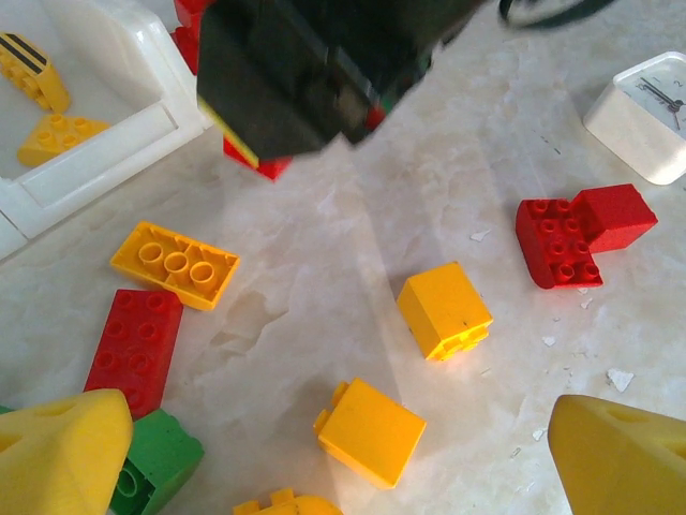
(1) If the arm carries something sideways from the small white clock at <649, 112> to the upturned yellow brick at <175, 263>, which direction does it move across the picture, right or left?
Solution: Left
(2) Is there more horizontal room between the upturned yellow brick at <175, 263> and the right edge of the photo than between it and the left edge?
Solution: Yes
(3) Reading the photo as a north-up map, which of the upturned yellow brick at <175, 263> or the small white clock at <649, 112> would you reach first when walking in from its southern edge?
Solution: The upturned yellow brick
